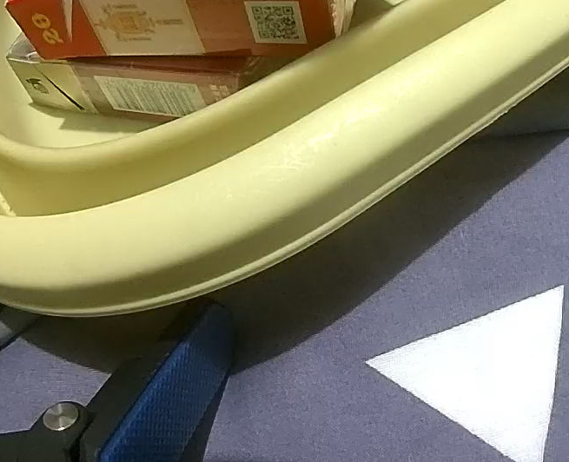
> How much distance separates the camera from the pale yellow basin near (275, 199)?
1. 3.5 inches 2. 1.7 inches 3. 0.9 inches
1. 3.5 inches
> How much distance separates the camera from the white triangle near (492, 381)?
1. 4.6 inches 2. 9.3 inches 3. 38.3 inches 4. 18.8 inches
1. 4.6 inches
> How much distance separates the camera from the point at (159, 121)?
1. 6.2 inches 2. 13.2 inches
1. 6.2 inches
